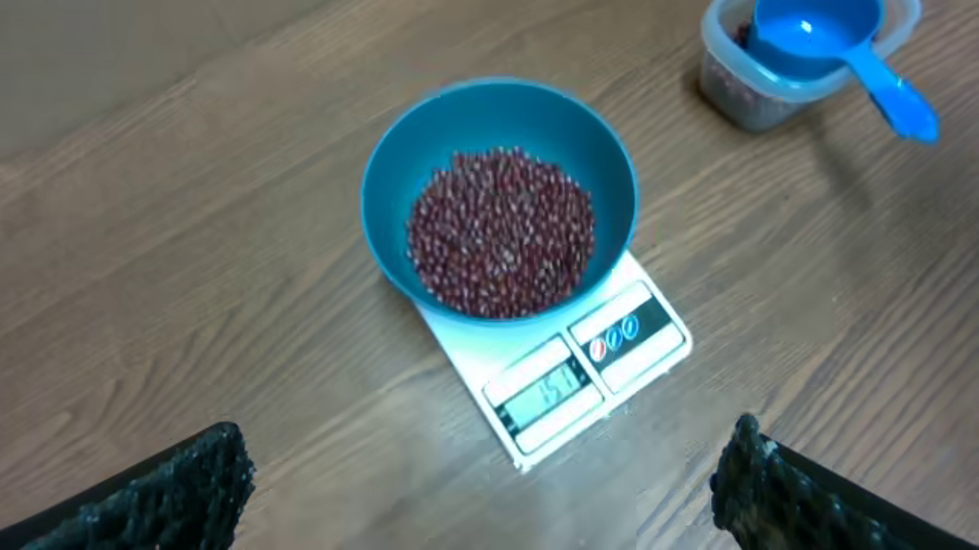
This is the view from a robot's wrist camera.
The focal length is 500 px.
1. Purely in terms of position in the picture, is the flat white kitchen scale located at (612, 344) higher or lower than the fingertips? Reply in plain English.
The flat white kitchen scale located at (612, 344) is higher in the picture.
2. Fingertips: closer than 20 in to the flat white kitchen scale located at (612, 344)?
Yes.
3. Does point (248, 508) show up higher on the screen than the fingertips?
No.
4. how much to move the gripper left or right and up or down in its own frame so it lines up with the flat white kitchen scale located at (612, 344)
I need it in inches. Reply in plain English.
In the end effector's frame, pointing the fingers straight at the flat white kitchen scale located at (612, 344) calls for a shift of 3.4 in to the right and 4.9 in down.
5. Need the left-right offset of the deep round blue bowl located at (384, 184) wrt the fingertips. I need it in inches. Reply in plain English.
Relative to the jaws, the side-to-side position of the deep round blue bowl located at (384, 184) is 2.7 in to the left.
